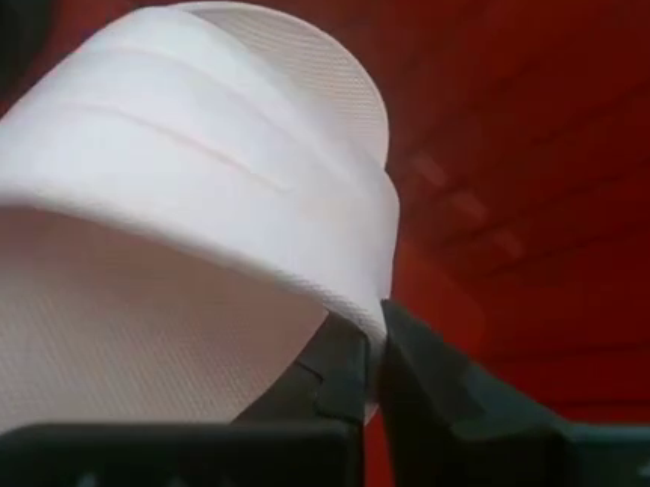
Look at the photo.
> Looking at this photo, what's the depth of point (205, 219)?
(1) 4.2 centimetres
(2) 8.2 centimetres
(2) 8.2 centimetres
> Which of these is closer to the viewer: point (237, 35) or point (566, 257)?
(1) point (237, 35)
(2) point (566, 257)
(1) point (237, 35)
> Please determine whether point (320, 257) is closer to the camera than point (350, 38).
(1) Yes
(2) No
(1) Yes
